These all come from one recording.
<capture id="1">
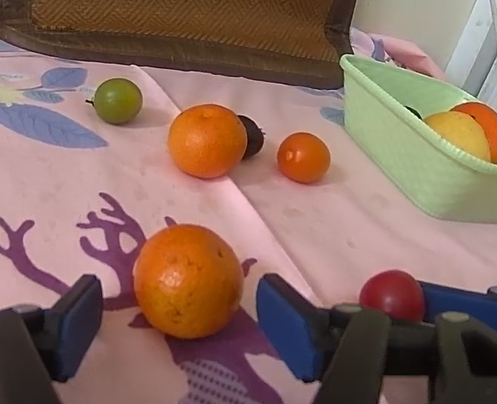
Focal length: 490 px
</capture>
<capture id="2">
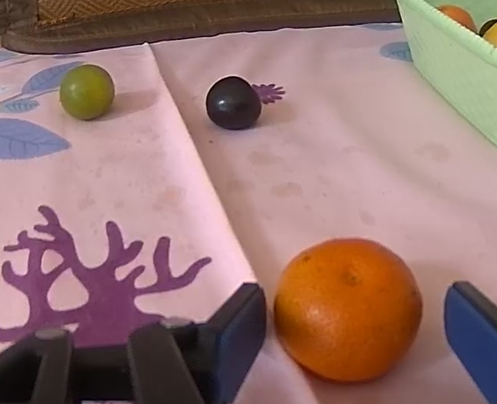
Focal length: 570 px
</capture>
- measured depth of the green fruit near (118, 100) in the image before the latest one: 10.1 inches.
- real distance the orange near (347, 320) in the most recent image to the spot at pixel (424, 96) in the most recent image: 7.4 inches.
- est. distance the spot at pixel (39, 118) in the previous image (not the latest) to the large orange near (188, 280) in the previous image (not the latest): 6.1 inches.
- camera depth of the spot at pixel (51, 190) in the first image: 7.9 inches.
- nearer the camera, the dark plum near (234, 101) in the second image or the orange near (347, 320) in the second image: The orange.
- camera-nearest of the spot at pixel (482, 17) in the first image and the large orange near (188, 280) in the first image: The large orange near (188, 280) in the first image.
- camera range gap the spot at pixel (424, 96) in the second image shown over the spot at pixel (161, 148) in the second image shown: 1.7 inches.
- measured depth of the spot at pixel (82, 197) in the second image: 8.7 inches.
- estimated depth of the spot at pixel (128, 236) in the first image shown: 7.7 inches.
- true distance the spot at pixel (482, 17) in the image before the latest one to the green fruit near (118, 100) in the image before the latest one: 23.6 inches.
